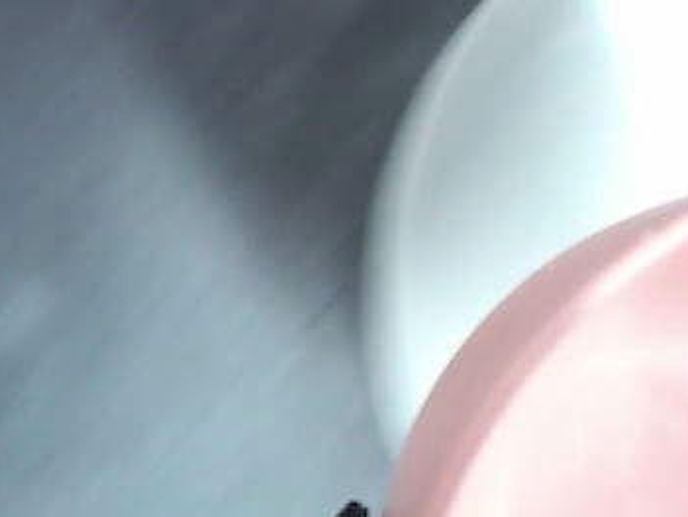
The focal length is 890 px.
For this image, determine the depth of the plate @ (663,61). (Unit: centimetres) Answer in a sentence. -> The distance between the lens and the plate @ (663,61) is 26 cm.
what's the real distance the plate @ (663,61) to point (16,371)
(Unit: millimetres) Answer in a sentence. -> The distance of the plate @ (663,61) from point (16,371) is about 199 mm.
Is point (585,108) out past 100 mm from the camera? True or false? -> True.
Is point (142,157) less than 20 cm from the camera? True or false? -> False.
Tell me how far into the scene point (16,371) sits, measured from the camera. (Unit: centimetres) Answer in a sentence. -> Along the camera's viewing axis, point (16,371) is 23 cm out.
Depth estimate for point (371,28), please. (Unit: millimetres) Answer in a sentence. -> The distance between the lens and point (371,28) is 246 mm.
